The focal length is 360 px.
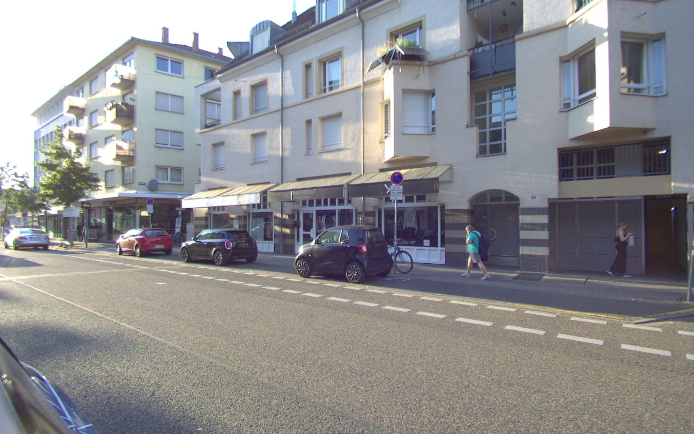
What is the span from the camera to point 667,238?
16.2 meters

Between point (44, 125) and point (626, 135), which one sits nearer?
point (626, 135)

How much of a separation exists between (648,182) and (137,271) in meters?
15.7

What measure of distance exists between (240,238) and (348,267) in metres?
6.55

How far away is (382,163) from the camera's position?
48.7ft

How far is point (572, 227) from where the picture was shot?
11.9m

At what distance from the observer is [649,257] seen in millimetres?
10829

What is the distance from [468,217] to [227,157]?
585 inches

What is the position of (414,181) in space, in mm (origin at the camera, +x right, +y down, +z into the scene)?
(2522, -1167, 12422)

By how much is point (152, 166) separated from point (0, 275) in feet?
69.2

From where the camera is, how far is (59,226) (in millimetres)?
41985

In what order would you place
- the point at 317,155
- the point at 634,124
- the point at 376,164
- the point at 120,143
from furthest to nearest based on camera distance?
the point at 120,143 > the point at 317,155 > the point at 376,164 > the point at 634,124

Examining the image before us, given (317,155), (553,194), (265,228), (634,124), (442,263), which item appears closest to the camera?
(634,124)

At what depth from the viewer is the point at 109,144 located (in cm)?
3337

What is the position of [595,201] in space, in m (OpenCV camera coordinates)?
(8.14, -0.45, 11.56)

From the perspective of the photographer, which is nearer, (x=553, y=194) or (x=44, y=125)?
(x=553, y=194)

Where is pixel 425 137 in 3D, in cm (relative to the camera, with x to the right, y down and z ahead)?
(316, -284, 1353)

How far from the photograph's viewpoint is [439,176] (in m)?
12.0

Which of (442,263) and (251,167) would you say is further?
(251,167)

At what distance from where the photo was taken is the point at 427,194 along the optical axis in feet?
41.8

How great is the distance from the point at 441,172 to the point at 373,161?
9.96 ft

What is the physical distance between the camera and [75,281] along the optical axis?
382 inches

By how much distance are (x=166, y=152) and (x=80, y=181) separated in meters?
6.55
